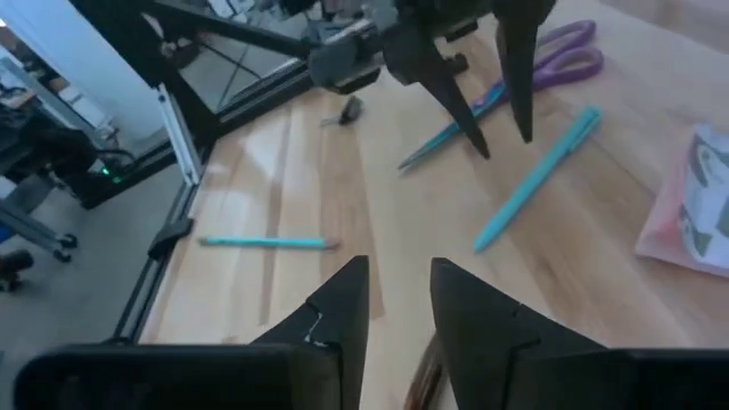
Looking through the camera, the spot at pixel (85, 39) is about 2.831 meters away.
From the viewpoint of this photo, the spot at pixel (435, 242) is 0.247 meters away.
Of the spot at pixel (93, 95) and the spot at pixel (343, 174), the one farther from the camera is the spot at pixel (93, 95).
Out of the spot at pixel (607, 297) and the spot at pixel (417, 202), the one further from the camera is the spot at pixel (417, 202).
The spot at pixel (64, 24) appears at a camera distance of 2.742 meters.
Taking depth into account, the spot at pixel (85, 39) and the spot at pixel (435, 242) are 3.654 meters apart.
